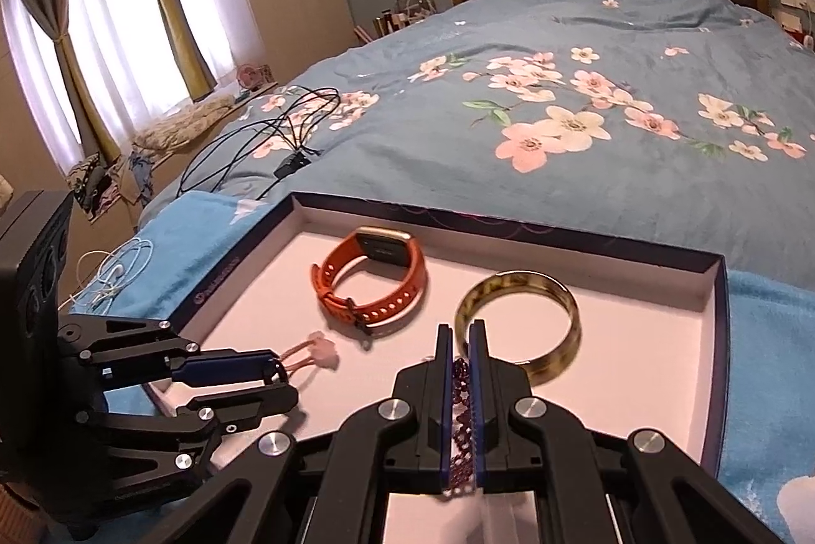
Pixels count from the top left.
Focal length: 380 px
Question: Give your best guess for how wide the orange watch near x=391, y=247 is.
Options: 2.0 cm | 3.6 cm | 6.4 cm | 1.1 cm
Answer: 6.4 cm

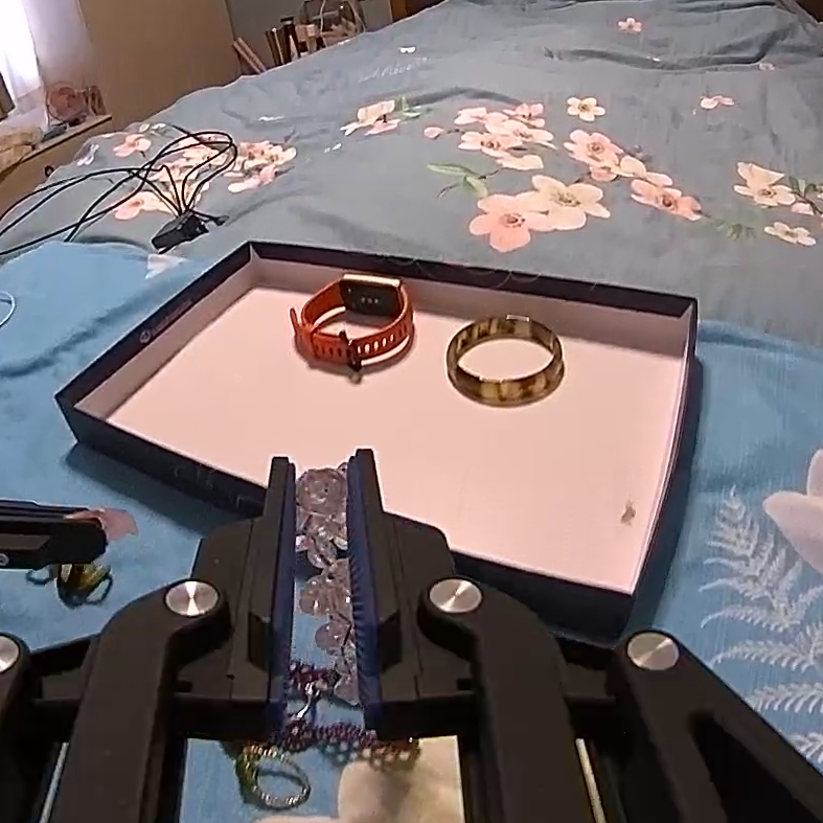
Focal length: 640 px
Question: Give your best guess for how wide the orange smartwatch near x=356, y=295 is.
Options: 4.0 cm | 7.0 cm
Answer: 7.0 cm

